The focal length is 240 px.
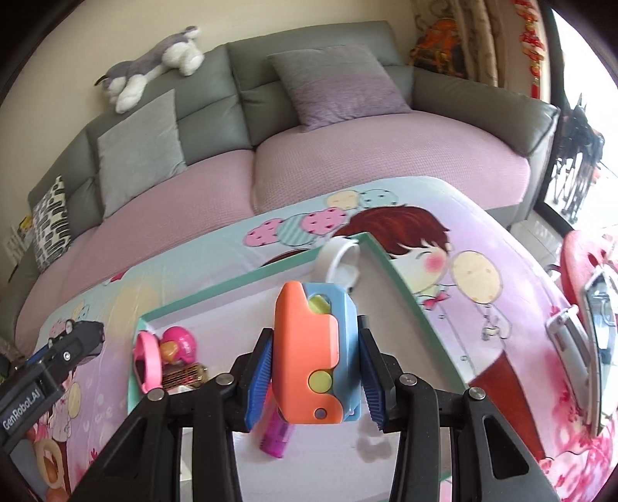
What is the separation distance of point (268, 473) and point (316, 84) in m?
0.90

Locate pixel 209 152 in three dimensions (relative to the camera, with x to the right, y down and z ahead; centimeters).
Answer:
(-38.9, -45.2, 75.2)

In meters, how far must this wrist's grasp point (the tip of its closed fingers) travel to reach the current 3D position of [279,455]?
0.10

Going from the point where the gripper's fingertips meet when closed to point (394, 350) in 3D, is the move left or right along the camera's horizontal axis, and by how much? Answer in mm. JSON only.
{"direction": "right", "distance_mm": 68}

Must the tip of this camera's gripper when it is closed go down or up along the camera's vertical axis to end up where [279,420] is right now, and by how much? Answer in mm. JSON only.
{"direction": "down", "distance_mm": 78}

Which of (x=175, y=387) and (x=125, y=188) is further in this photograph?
(x=125, y=188)

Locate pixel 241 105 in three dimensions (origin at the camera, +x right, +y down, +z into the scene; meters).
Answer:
(-0.282, -0.665, 0.740)

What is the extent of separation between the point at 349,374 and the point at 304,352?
0.02 meters

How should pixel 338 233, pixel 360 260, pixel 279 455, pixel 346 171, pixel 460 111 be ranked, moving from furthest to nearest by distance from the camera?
pixel 460 111
pixel 346 171
pixel 338 233
pixel 360 260
pixel 279 455

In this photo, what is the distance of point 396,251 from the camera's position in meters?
0.25

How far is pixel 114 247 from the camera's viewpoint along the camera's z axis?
461mm

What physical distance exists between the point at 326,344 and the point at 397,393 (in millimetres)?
39

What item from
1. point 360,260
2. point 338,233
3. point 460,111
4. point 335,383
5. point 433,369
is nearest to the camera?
point 335,383

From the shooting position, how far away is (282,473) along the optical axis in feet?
0.44

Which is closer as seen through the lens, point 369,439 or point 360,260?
point 369,439

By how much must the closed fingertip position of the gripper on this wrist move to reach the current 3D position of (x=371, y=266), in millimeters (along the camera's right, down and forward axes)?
(60, -44, 117)

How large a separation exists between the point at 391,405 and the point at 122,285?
46.0 centimetres

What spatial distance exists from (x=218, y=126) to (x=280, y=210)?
2.155 feet

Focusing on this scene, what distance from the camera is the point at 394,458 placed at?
0.421 feet

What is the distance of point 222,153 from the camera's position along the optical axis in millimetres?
775

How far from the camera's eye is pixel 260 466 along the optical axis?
0.14 metres

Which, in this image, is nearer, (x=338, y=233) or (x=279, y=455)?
(x=279, y=455)

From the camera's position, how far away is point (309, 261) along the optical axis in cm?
24.8

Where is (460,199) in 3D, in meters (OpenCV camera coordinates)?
(0.224, -0.112, 0.299)

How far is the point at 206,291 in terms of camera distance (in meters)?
0.24

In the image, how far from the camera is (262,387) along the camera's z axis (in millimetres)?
86

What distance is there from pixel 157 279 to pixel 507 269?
0.47 m
